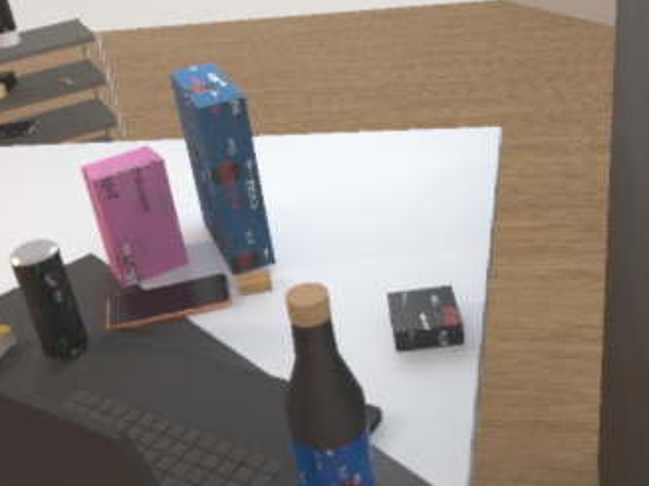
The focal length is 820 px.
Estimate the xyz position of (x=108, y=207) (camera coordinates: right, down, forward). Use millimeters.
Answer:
(-266, -44, 1011)

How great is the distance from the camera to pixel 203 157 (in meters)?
1.008

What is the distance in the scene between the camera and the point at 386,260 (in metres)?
1.040

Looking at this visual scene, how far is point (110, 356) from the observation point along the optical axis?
0.915 metres

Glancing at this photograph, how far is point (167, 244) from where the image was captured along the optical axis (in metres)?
1.072

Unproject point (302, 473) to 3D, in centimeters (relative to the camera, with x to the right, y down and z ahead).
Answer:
(-1.6, 17.4, 62.3)

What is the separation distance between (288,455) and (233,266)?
1.165ft

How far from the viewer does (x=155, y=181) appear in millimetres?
1030

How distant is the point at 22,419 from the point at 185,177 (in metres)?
0.845

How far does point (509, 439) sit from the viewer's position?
178.4cm

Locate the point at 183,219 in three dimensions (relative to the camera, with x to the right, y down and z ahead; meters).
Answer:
(-0.208, -0.035, 1.219)

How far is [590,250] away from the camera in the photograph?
7.862 ft

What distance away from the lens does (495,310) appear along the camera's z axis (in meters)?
2.202

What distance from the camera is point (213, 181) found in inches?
38.96

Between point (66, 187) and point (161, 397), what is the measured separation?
656mm
